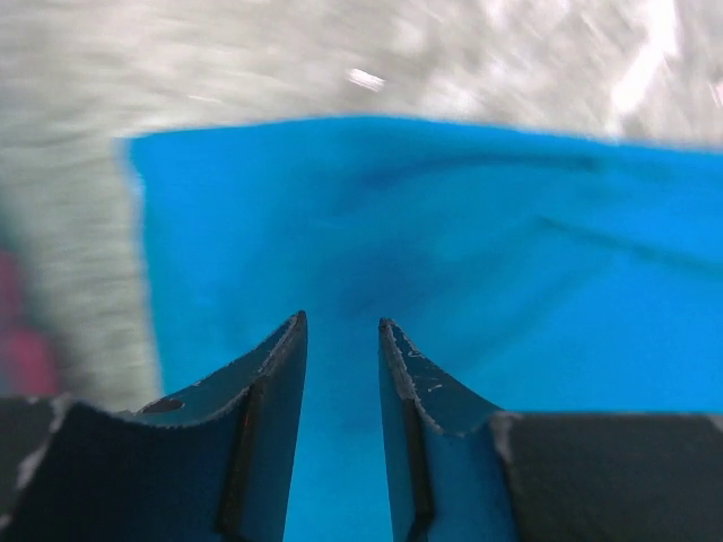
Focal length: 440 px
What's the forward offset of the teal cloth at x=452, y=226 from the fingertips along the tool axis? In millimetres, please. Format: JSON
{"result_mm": 65}
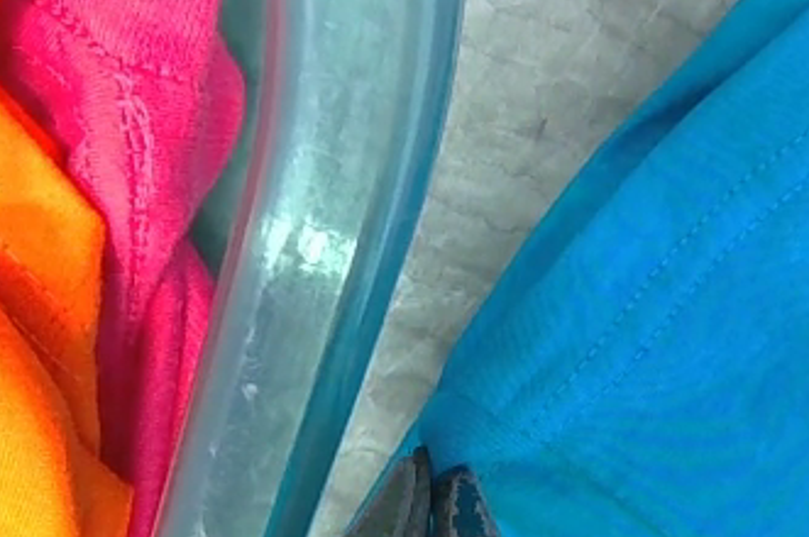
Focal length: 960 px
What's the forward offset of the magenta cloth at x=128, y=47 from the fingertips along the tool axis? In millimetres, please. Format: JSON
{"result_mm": 33}
